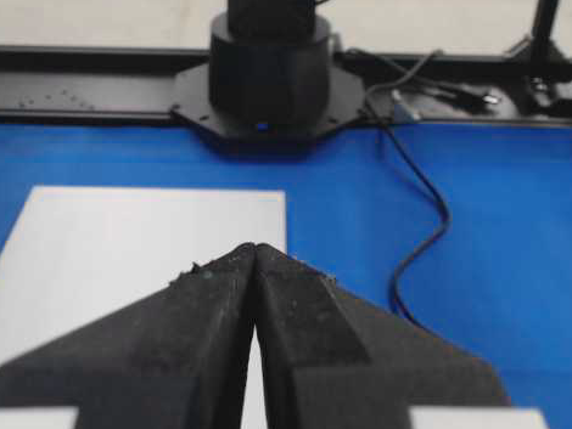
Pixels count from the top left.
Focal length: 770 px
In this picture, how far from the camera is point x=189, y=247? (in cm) Around 57.3 centimeters
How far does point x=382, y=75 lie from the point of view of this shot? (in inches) Around 33.6 inches
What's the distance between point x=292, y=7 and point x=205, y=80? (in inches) Around 6.5 inches
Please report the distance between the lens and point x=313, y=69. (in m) Around 0.705 meters
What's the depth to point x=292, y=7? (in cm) Around 66.9 centimeters
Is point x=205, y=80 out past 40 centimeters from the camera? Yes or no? Yes
